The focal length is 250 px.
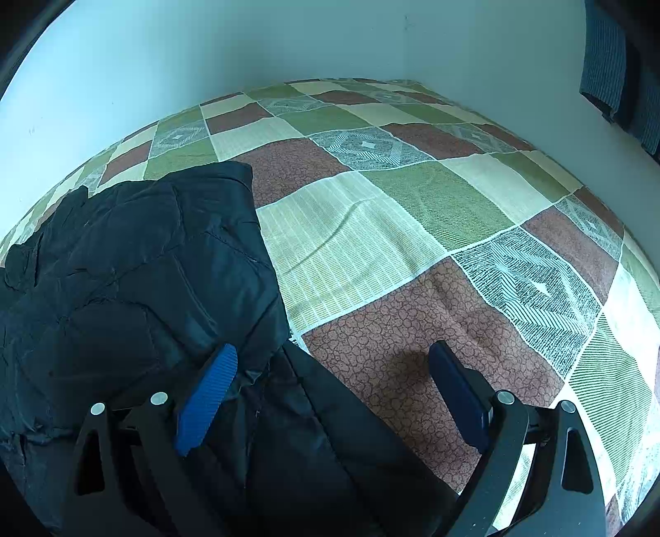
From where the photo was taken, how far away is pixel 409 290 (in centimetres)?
12.8

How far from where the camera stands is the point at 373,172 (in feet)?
0.663

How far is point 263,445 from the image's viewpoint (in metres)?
0.076

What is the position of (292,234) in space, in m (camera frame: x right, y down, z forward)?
(-0.026, -0.026, 0.154)

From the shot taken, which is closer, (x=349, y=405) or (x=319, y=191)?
(x=349, y=405)

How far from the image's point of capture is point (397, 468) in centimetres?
7.0

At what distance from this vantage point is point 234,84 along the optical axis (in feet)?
1.410

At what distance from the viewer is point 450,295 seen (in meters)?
0.125

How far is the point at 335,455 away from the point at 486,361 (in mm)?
81

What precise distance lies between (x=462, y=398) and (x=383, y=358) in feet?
0.136

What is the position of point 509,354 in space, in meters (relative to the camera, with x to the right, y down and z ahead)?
(0.089, 0.040, 0.101)

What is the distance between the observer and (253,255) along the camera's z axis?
4.80 inches

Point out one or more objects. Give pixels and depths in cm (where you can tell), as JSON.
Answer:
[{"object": "dark navy quilted jacket", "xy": [136, 264]}, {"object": "wall", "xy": [247, 49]}, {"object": "bed", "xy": [412, 215], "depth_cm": 16.5}]

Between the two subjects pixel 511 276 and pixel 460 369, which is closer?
pixel 460 369

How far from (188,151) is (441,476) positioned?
38.1cm

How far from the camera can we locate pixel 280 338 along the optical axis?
0.105m

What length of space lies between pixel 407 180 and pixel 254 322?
16.7 cm

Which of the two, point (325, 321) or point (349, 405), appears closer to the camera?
point (349, 405)
